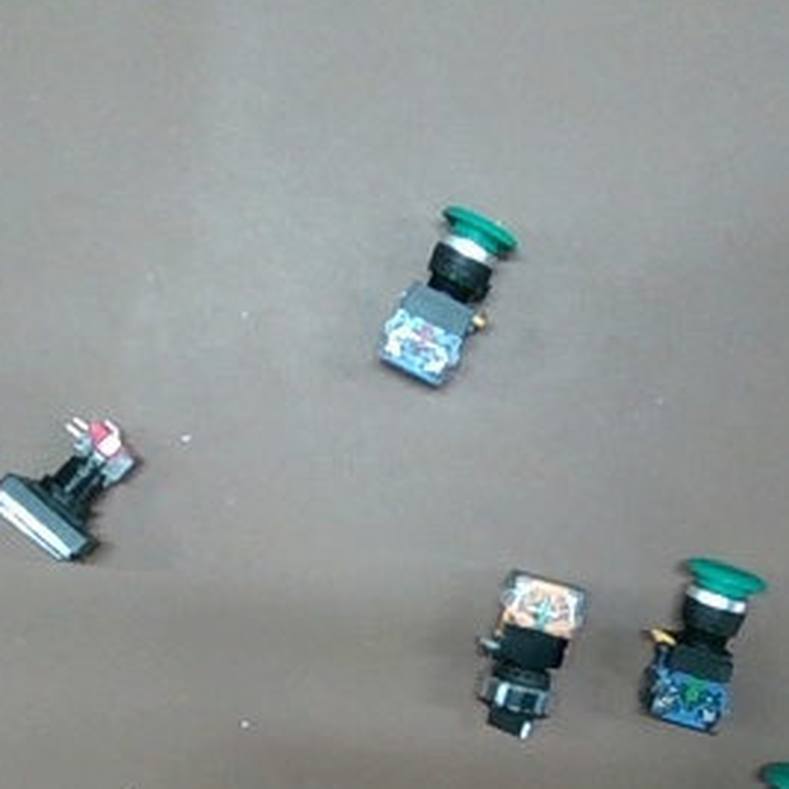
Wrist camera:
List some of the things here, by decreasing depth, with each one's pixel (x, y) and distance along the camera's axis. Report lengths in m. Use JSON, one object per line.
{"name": "small black toy figure", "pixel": [540, 619], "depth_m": 0.531}
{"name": "small bottle with green cap", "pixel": [687, 678], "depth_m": 0.527}
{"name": "small bottle with green cap", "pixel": [425, 337], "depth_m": 0.517}

